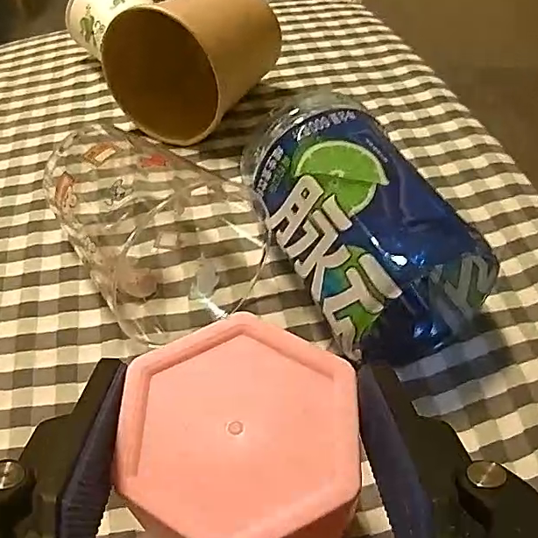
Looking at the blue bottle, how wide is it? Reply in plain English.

The span of the blue bottle from edge to edge is 5.9 cm.

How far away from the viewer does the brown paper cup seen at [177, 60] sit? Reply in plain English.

The brown paper cup seen at [177, 60] lies at roughly 34.1 cm from the camera.

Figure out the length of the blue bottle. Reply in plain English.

The maximum extent of the blue bottle is roughly 11.8 cm.

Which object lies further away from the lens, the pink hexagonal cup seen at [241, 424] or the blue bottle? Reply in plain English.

Of the pink hexagonal cup seen at [241, 424] and the blue bottle, the more distant from the viewpoint is the blue bottle.

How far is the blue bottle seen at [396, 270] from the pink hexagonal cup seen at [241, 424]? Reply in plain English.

As the crow flies, the blue bottle seen at [396, 270] to the pink hexagonal cup seen at [241, 424] is 8.9 cm.

